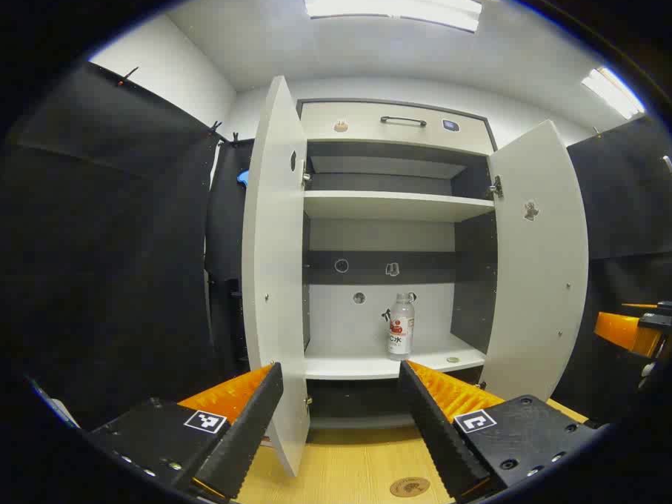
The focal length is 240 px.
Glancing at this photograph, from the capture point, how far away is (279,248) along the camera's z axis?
0.30m

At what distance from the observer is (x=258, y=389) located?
10.5cm

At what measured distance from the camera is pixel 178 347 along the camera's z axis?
0.76m

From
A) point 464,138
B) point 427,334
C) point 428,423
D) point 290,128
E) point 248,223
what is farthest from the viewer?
point 427,334

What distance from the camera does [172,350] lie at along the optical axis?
71.4cm

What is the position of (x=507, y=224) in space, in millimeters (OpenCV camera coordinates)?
(380, -72, 422)

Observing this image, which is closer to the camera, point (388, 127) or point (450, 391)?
point (450, 391)

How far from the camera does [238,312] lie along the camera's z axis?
39.50 inches

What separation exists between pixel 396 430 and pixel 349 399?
7.83 inches

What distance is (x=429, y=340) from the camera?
2.119 ft

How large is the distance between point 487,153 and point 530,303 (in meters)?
0.42

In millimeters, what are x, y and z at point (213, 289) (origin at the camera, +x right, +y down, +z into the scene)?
(-588, 197, 1008)

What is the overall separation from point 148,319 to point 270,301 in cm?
75.7

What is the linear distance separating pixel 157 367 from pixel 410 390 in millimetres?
987

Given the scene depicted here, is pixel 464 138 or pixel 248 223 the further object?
pixel 464 138

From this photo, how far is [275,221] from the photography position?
0.28 metres

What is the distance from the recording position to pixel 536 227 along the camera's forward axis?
32.7 cm

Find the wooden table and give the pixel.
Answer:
(344,471)
